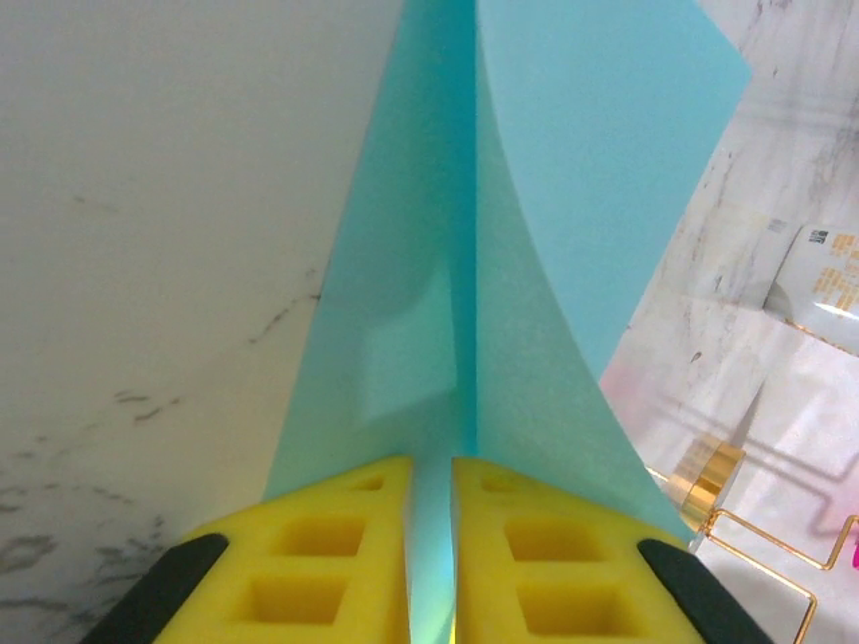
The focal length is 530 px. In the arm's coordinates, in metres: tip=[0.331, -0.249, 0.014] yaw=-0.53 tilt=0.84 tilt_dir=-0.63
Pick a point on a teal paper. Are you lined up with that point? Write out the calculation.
Teal paper: pixel (443, 354)
Spot straight below the gripper: (420, 474)
Error right in the image: about 0.007 m
Error up in the image: about 0.023 m
Image right, in the arm's axes = (cos(yaw), sin(yaw)) = (cos(-0.53), sin(-0.53)) = (0.863, -0.506)
Image up, in the arm's axes = (-sin(yaw), cos(yaw)) = (0.506, 0.863)
Move = error right * image right + error up * image up = 0.007 * (0.863, -0.506) + 0.023 * (0.506, 0.863) = (0.018, 0.016) m
New position = tip + move = (0.331, -0.249) + (0.018, 0.016) = (0.349, -0.233) m
Length of the move = sqrt(0.018^2 + 0.016^2) = 0.024 m
Lined up (within 0.02 m)? 0.024 >= 0.02, so no
